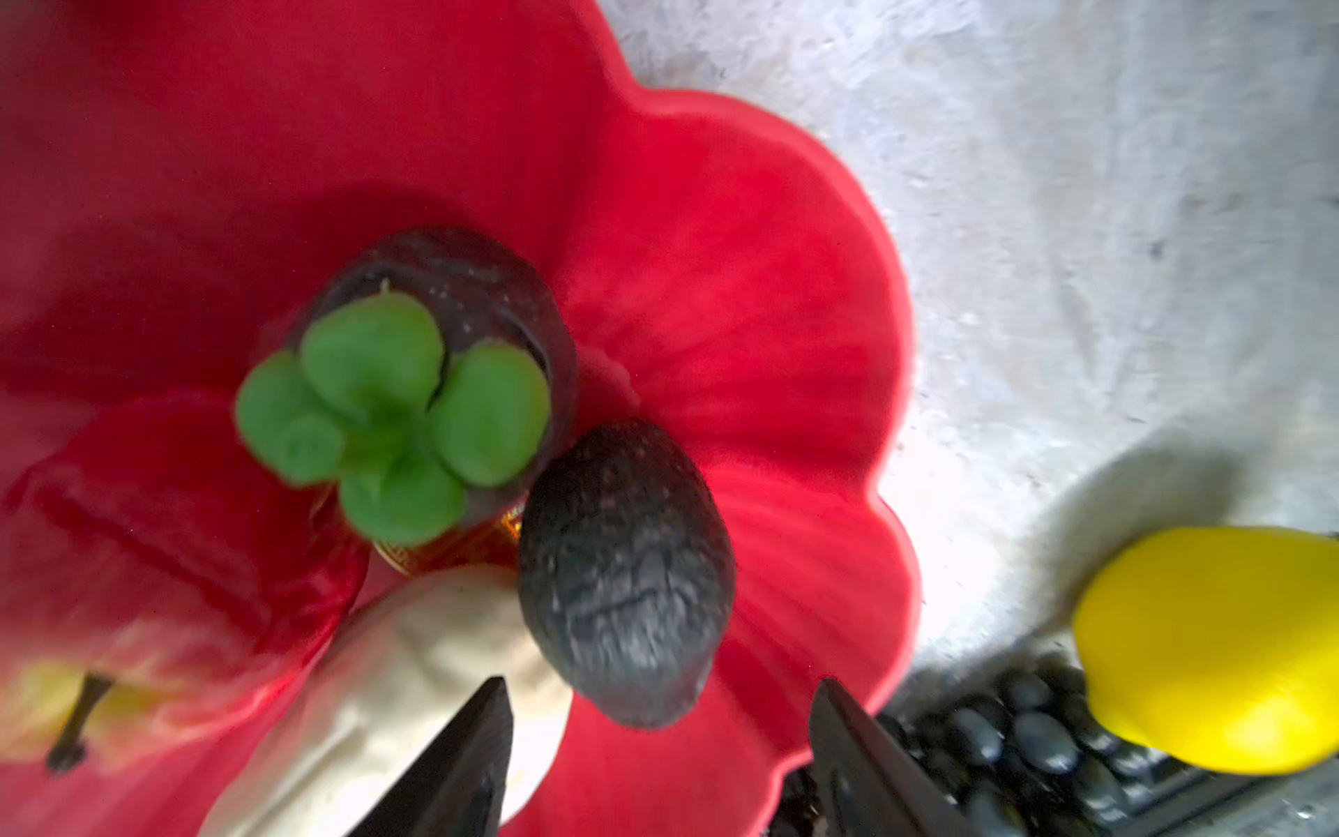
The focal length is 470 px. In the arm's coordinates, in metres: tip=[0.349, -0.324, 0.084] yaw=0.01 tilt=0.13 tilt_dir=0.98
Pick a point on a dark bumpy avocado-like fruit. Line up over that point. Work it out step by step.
Dark bumpy avocado-like fruit: pixel (625, 542)
Spot straight below the gripper: (652, 662)
Error right in the image ~ -0.006 m
Error up in the image ~ 0.024 m
Image right, in the arm's axes = (cos(yaw), sin(yaw)) = (cos(0.01), sin(0.01)) = (1.000, 0.010)
Image up, in the arm's axes = (-sin(yaw), cos(yaw)) = (-0.010, 1.000)
Move = error right * image right + error up * image up = -0.006 * (1.000, 0.010) + 0.024 * (-0.010, 1.000) = (-0.006, 0.024) m
Goal = tip + move = (0.349, -0.324) + (-0.006, 0.024) = (0.343, -0.300) m
Length of the move = sqrt((-0.006)**2 + 0.024**2) = 0.025 m
Lined up already (within 0.02 m)? 0.025 >= 0.02, so no
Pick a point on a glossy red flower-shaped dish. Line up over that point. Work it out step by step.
Glossy red flower-shaped dish: pixel (220, 141)
Spot straight below the gripper: (652, 662)
Error right in the image ~ -0.081 m
Error up in the image ~ 0.098 m
Image right, in the arm's axes = (cos(yaw), sin(yaw)) = (cos(0.01), sin(0.01)) = (1.000, 0.010)
Image up, in the arm's axes = (-sin(yaw), cos(yaw)) = (-0.010, 1.000)
Move = error right * image right + error up * image up = -0.081 * (1.000, 0.010) + 0.098 * (-0.010, 1.000) = (-0.082, 0.097) m
Goal = tip + move = (0.349, -0.324) + (-0.082, 0.097) = (0.267, -0.227) m
Length of the move = sqrt((-0.082)**2 + 0.097**2) = 0.127 m
Lined up already (within 0.02 m)? 0.127 >= 0.02, so no
